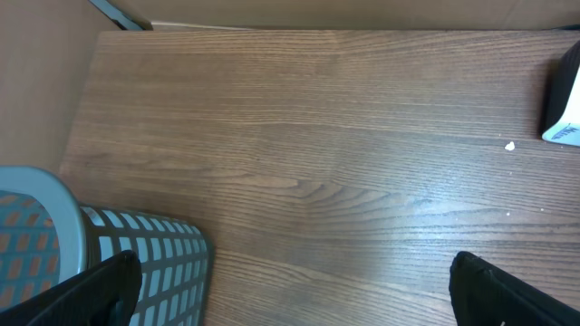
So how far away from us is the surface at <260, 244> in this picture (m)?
0.440 m
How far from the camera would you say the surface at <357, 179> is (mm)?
427 mm
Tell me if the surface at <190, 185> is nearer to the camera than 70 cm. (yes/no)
yes
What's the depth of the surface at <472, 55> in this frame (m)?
0.423 m
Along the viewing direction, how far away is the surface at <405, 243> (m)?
0.395 m
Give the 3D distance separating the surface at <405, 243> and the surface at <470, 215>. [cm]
9.1 cm
